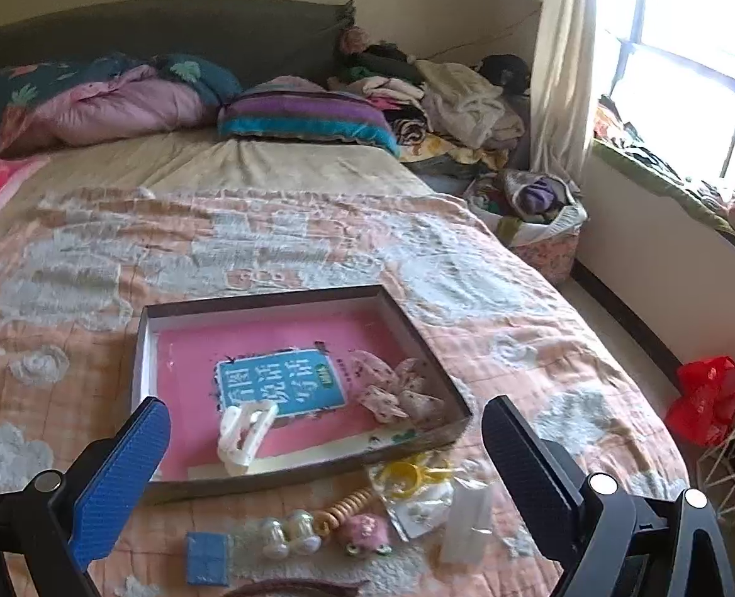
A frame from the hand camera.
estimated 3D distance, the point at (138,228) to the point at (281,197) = 30.8 centimeters
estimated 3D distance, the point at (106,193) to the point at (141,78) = 71.1 centimeters
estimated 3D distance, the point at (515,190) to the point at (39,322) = 168.8 centimeters
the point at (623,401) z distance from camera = 46.2 centimeters
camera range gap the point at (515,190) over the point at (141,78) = 53.9 centimeters
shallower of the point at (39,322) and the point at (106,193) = the point at (39,322)
